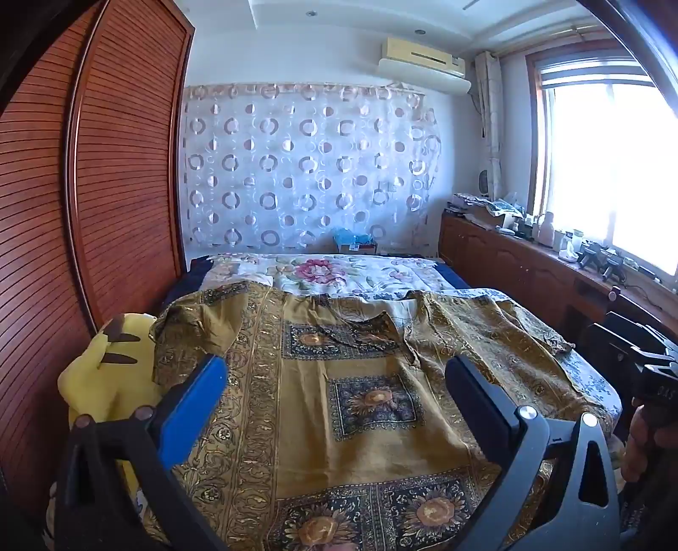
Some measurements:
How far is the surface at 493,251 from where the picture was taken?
Roughly 162.3 centimeters
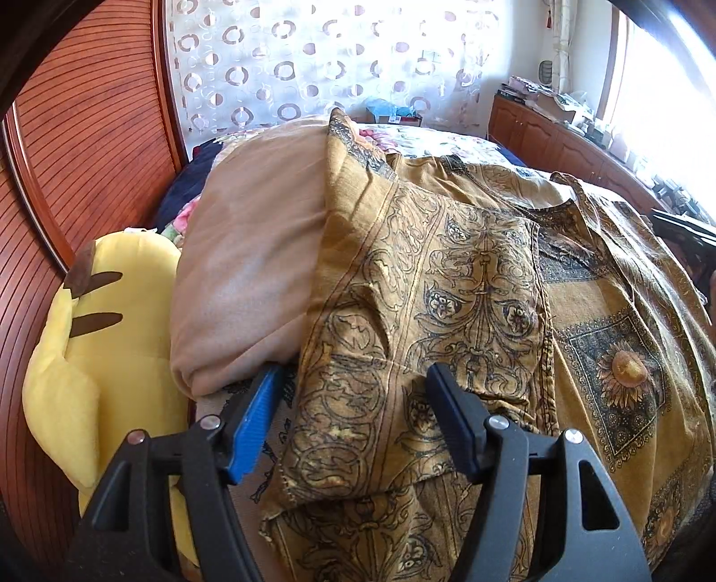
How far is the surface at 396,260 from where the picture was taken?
Roughly 13.2 centimeters
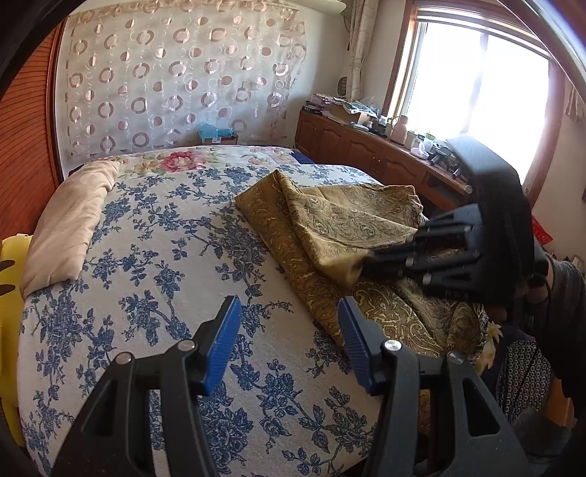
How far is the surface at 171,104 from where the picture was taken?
Roughly 144.2 centimeters
